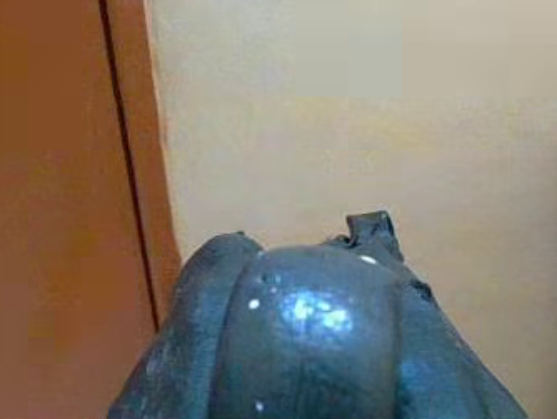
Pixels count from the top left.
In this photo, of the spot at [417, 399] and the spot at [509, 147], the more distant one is the spot at [509, 147].
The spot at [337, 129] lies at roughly 65.6 cm from the camera.
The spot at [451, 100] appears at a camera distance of 64.1 cm.
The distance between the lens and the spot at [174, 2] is 59.8 cm.
